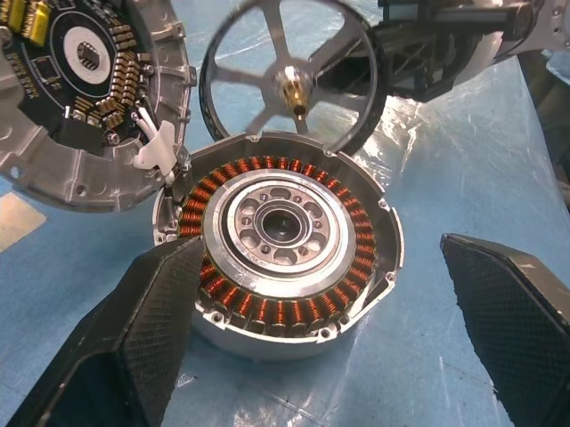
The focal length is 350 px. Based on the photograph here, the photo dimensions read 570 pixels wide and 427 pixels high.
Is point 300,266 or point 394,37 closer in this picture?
point 300,266

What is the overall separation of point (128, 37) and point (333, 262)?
10.7 centimetres

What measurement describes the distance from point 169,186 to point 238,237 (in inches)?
1.30

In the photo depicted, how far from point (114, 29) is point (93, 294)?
0.310ft

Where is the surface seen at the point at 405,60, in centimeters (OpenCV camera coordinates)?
(6.0, -7.7, 17.2)

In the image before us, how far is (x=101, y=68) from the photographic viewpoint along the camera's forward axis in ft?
0.369

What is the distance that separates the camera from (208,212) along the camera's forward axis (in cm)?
13.1

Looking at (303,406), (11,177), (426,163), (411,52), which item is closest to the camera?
(11,177)

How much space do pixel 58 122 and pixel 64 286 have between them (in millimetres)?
64

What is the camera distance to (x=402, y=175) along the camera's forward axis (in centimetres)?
23.3

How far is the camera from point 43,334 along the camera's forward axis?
118mm

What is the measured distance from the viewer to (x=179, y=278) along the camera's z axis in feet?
0.273

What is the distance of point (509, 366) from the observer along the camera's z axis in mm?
71

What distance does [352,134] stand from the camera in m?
0.174

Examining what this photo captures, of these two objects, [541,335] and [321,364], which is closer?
[541,335]

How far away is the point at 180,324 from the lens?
83mm

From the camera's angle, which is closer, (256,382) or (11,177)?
(11,177)

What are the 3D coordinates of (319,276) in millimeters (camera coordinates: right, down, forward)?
(12, 21, 123)

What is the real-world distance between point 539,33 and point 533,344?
0.734ft

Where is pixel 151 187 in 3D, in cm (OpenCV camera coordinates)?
(-4.8, -1.0, 12.6)

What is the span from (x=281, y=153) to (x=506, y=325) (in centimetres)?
11.3

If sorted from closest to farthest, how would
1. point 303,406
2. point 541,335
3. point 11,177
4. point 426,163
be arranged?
point 541,335
point 11,177
point 303,406
point 426,163

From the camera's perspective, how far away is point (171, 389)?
0.248ft
